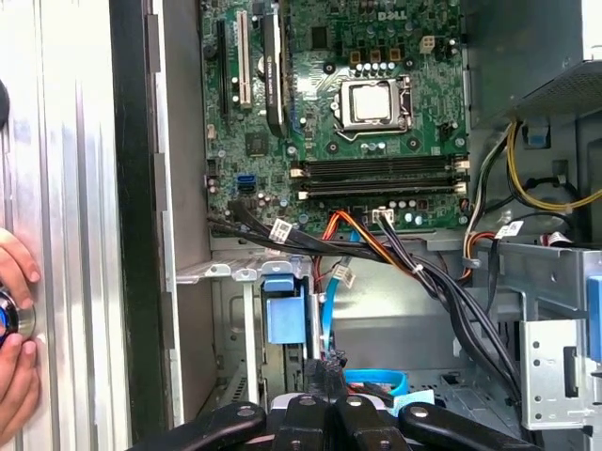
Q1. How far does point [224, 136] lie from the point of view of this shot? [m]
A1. Approx. 0.353 metres

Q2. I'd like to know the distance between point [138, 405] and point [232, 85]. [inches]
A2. Approx. 10.8 inches

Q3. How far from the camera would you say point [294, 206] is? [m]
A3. Approx. 0.351 metres

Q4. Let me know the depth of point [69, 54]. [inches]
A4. Approx. 14.8 inches

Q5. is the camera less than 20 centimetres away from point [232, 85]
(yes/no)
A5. No

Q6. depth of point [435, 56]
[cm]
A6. Approx. 34.5 centimetres

